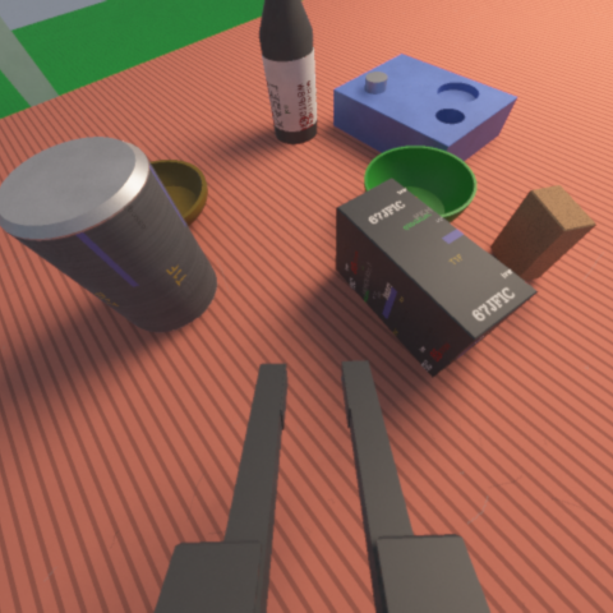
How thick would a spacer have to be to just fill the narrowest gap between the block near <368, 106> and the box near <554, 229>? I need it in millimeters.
87
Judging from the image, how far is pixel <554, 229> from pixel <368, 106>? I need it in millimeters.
211
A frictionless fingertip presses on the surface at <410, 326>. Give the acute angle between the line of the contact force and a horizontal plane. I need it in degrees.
0
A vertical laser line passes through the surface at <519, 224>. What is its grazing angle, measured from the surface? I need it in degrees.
0
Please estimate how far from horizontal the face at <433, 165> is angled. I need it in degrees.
71
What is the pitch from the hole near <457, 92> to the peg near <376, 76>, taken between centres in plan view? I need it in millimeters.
83
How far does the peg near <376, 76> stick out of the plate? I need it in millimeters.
11
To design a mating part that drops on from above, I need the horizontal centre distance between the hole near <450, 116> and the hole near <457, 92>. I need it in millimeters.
45
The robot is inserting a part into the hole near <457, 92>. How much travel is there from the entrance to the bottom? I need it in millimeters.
7
